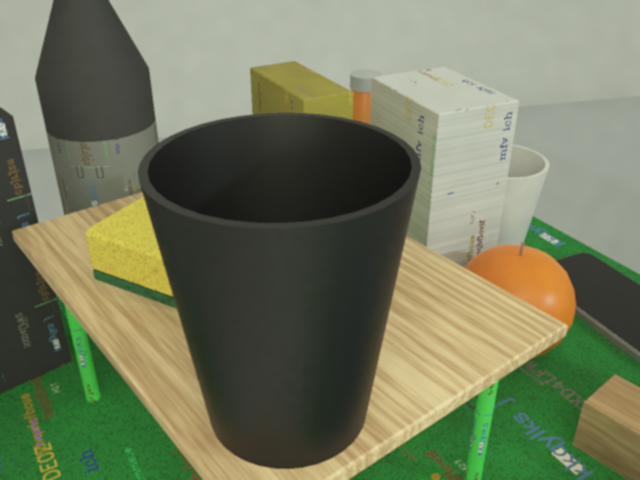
Operator: For this image, is the camera closer to the point at 478,172 or not, when compared with the cup at 282,284? Yes or no?
Robot: no
Operator: The point at 588,237 further away than the point at 445,339? Yes or no?
Robot: yes
Operator: Is the point at 196,62 more remote from the camera than the point at 344,263? Yes or no?
Robot: yes
Operator: Find the distance between the point at 589,375 and the camera. [inches] No need to be exact.
Robot: 19
Operator: Could you tell me how far apart the point at 589,375 and the cup at 282,284 really are? [inches] No need to be exact.
Robot: 14
Operator: What's the camera depth reading for the point at 251,409? [inches] No need to be exact.
Robot: 9
Operator: Based on this photo, what's the distance between the point at 445,339 and the point at 196,62? [inches] No need to be exact.
Robot: 118
